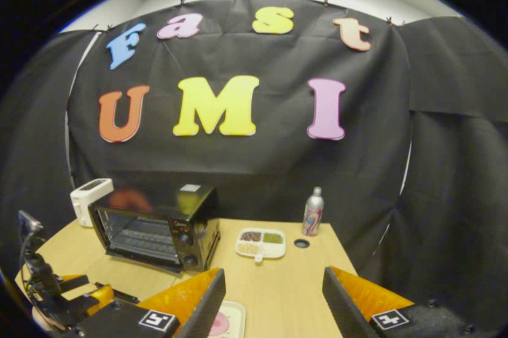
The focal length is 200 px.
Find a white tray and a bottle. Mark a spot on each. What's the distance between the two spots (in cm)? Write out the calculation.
White tray: pixel (268, 249), depth ≈ 60.5 cm
Bottle: pixel (314, 205), depth ≈ 66.2 cm
Offset in the image plane ≈ 22.4 cm
Depth offset = 66.2 − 60.5 = 5.7 cm
Distance = √(offset in the image plane² + depth offset²) = √(22.4² + 5.7²) = 23.1 cm
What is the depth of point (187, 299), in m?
0.09
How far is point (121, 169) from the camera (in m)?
0.71
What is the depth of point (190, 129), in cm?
74.3
